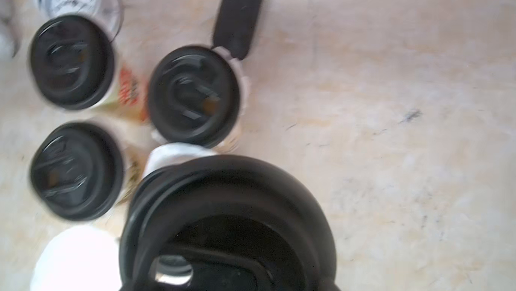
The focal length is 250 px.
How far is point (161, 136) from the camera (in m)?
0.231
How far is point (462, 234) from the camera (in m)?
0.341
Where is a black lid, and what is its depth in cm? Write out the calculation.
Location: (70, 51)
Endpoints: (32, 74), (113, 50)
Size in pixels = √((113 − 32)² + (74 − 50)²) = 84 px
True size ≈ 8.2 cm
Distance from the camera = focal length × true size ÷ size in pixels = 250 × 8.2 ÷ 84 = 24.4 cm
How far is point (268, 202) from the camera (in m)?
0.091
